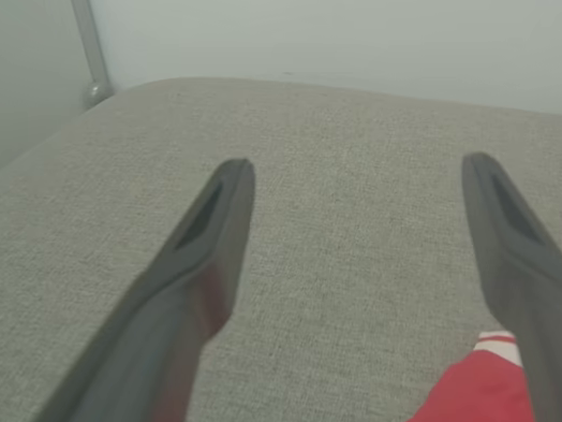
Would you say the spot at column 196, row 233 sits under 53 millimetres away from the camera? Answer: no
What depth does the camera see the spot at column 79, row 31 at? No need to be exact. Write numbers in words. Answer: seven hundred thirty-two millimetres
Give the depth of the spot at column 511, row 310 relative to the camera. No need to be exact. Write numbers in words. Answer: seventy-seven millimetres
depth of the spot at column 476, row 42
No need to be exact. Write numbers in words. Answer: five hundred seventy millimetres
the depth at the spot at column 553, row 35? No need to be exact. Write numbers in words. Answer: five hundred thirty-two millimetres
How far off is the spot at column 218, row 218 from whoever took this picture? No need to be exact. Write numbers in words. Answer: ninety-two millimetres
